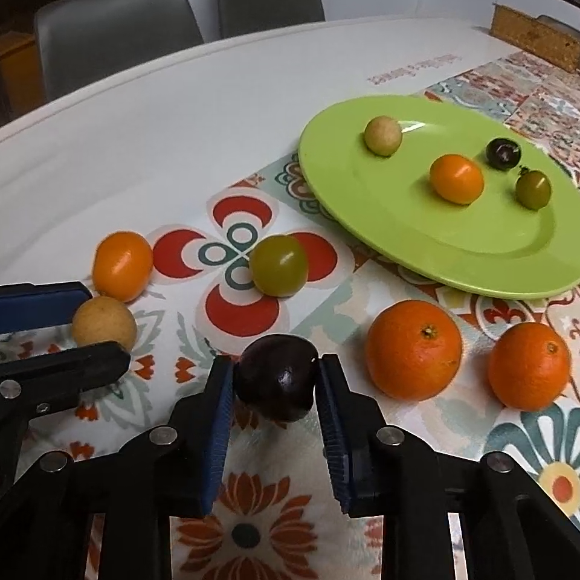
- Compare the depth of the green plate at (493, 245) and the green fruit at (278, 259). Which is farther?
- The green plate.
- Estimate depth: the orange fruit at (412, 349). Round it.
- 13cm.
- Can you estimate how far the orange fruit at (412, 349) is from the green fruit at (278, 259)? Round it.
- 7cm.
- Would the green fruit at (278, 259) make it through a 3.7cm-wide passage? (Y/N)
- Y.
